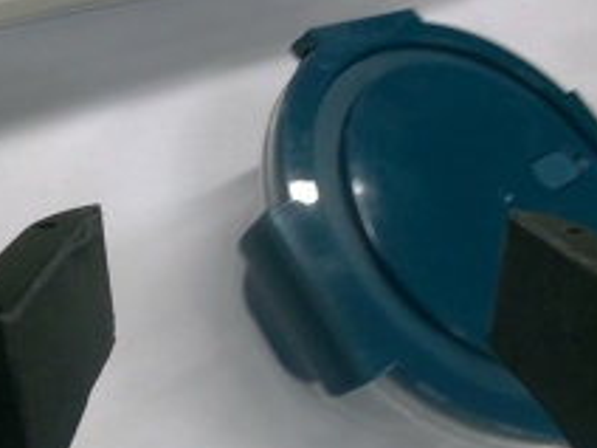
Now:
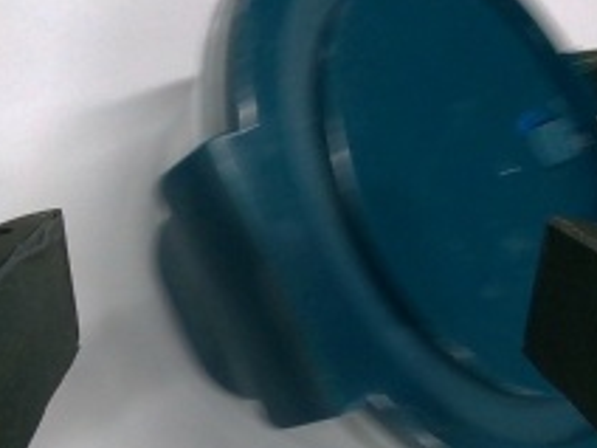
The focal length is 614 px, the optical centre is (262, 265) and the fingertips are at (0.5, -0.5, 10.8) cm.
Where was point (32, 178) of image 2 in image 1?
[156, 253]
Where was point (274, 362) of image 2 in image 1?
[326, 352]
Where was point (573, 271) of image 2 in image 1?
[528, 263]
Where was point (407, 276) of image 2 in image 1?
[420, 285]
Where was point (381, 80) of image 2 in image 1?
[398, 145]
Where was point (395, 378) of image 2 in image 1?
[414, 356]
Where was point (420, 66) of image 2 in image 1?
[432, 129]
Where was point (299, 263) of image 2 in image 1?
[338, 282]
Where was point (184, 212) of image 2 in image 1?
[256, 259]
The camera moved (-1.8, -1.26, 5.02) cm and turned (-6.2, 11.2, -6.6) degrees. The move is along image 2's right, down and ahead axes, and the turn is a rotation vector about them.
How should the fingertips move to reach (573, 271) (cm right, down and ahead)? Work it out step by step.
In image 1: (528, 263)
Lens distortion: small
Corrected for the turn = (528, 263) rotated by (6.2, -11.2, 6.6) degrees = (398, 221)
Disparity in x = 398 - 573 = -175 px
Pixels from centre = 398 - 262 = 136 px
Depth = (focal length * move right - pixels from centre * move ahead) / disparity = (614 * (-1.8) - 136 * 5.02) / (-175) = (-1105.2 - 682.72) / (-175) = -1787.92 / (-175) = 10.2 cm
Right of the camera = (x - centre x) * depth / focal length = (573 - 262) * 10.2 / 614 = 5.2 cm
Down from the camera = (y - centre y) * depth / focal length = (271 - 265) * 10.2 / 614 = 0.1 cm
From the fingertips = (right, down, depth) - fingertips = (5.2, 0.1, 10.2) - (0.5, -0.5, 10.8) = (4.7, 0.6, -0.6) cm
Is that point where the fingertips would close? maybe
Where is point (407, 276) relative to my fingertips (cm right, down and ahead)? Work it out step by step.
In image 1: (420, 285)
Lens distortion: small
Corrected for the turn = (420, 285) rotated by (6.2, -11.2, 6.6) degrees = (297, 230)
Disparity in x = 297 - 407 = -110 px
Pixels from centre = 297 - 262 = 35 px
Depth = (focal length * move right - pixels from centre * move ahead) / disparity = (614 * (-1.8) - 35 * 5.02) / (-110) = (-1105.2 - 175.7) / (-110) = -1280.9 / (-110) = 11.6 cm
Right of the camera = (x - centre x) * depth / focal length = (407 - 262) * 11.6 / 614 = 2.7 cm
Down from the camera = (y - centre y) * depth / focal length = (276 - 265) * 11.6 / 614 = 0.2 cm
From the fingertips = (right, down, depth) - fingertips = (2.7, 0.2, 11.6) - (0.5, -0.5, 10.8) = (2.2, 0.7, 0.8) cm
Is that point where the fingertips would close? maybe
